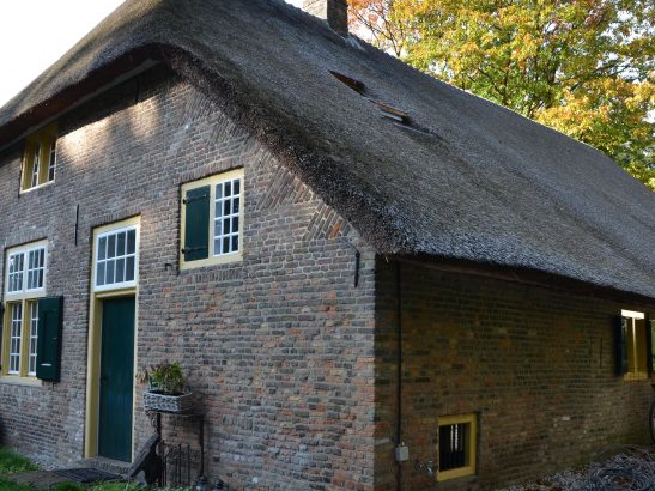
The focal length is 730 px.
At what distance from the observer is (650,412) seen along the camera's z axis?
10.5 m

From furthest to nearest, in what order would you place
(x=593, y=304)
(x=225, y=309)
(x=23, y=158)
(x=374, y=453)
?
(x=23, y=158)
(x=593, y=304)
(x=225, y=309)
(x=374, y=453)

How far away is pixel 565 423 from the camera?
345 inches

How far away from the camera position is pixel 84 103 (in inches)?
418

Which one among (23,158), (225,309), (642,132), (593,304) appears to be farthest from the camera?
(642,132)

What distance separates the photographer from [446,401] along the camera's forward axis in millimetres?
6959

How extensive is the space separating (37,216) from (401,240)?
7.71 metres

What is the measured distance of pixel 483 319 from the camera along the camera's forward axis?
299 inches

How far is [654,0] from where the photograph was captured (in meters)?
21.1

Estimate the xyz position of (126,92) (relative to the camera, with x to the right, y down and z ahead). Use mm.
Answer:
(-2684, -2039, 9771)

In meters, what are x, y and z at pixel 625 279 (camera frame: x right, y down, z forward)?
(3.55, 0.41, 8.59)

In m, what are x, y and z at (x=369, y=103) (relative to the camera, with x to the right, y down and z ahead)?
(0.55, -1.85, 9.48)

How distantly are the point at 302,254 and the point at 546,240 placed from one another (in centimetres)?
290

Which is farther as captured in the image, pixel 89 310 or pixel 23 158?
pixel 23 158

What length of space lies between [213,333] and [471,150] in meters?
4.73

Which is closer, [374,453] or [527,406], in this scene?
[374,453]

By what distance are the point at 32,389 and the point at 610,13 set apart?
60.5ft

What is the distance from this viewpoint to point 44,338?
414 inches

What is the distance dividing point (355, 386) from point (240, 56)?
424 centimetres

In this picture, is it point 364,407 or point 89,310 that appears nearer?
point 364,407

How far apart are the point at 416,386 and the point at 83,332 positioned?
526cm

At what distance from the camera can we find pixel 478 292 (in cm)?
754

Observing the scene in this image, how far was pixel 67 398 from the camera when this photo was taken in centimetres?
1004
